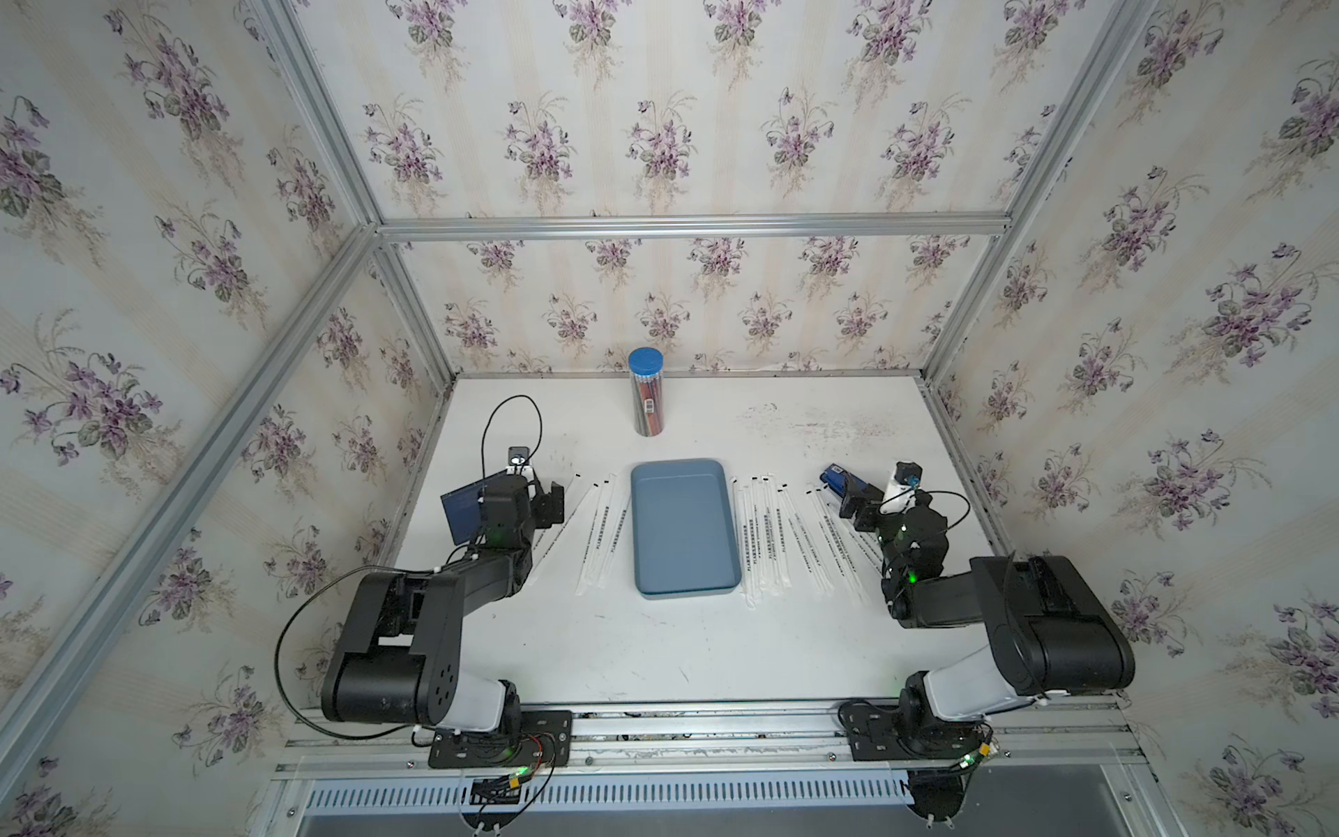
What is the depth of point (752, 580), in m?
0.905
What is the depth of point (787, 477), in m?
1.049
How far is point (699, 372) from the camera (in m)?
1.279
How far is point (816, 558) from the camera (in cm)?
93.4
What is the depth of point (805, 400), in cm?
121.2
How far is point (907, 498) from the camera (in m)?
0.785
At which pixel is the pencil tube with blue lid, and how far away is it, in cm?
(646, 364), 97.8 cm
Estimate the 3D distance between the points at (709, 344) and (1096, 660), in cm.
91.9
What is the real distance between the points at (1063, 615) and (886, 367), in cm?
85.5
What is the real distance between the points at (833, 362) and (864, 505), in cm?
53.0
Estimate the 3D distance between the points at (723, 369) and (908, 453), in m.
0.465
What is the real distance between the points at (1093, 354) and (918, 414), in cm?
36.8
